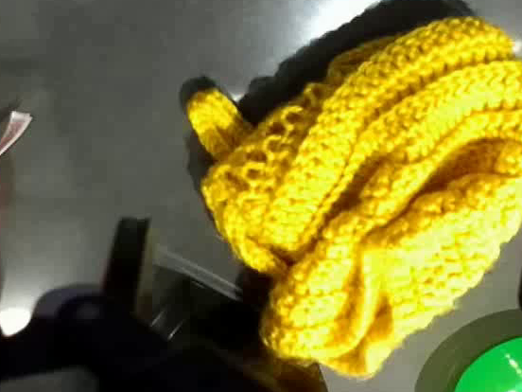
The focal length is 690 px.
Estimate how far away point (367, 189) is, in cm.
33.0
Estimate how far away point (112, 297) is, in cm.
12.2
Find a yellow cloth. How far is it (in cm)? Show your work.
Location: (370, 190)
Endpoints: (343, 53), (424, 326)
Size in the image = √((424 - 343)² + (326 - 53)²) = 285 px
Real size ≈ 13.9 cm
Distance from the camera = focal length × real size / size in the image = 690 × 13.9 / 285 = 33.7 cm
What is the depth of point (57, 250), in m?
0.393
